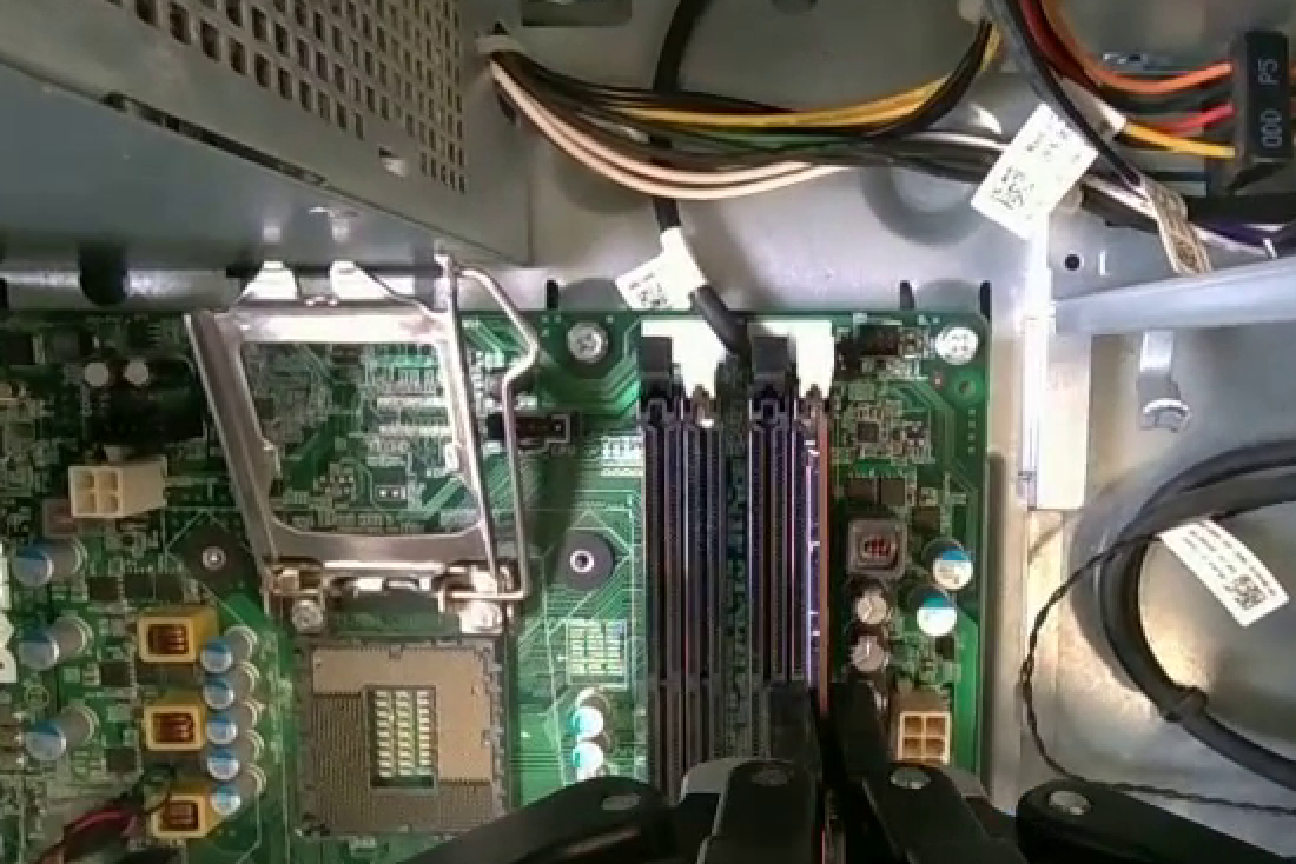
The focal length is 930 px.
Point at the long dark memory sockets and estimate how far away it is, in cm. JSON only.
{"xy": [705, 542], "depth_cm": 17.3}
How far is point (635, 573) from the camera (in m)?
0.19
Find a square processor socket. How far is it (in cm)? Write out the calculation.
Position in the image: (387, 740)
Edges: (303, 740), (501, 734)
Size in the image = sqrt((501 - 303)**2 + (740 - 734)**2) = 198 px
Actual size ~ 4.0 cm
Distance from the camera = focal length * actual size / size in the image = 930 * 4.0 / 198 = 18.8 cm
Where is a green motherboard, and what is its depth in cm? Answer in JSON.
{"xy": [590, 566], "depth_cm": 18.6}
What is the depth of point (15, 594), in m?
0.19
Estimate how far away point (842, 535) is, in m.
0.18
